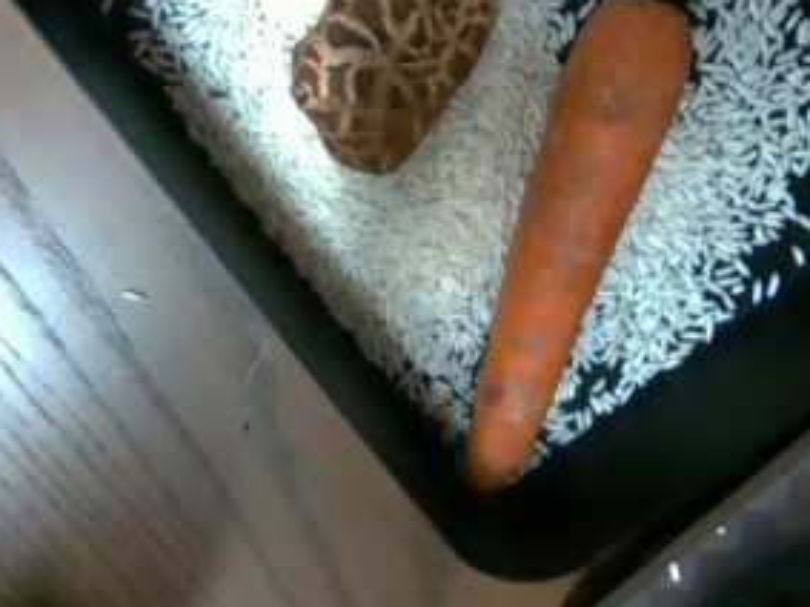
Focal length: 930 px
the carrot actual length: 13.5cm
the carrot width across: 2.4cm
the black tray at column 668, row 456 vs the carrot nearer camera: the carrot
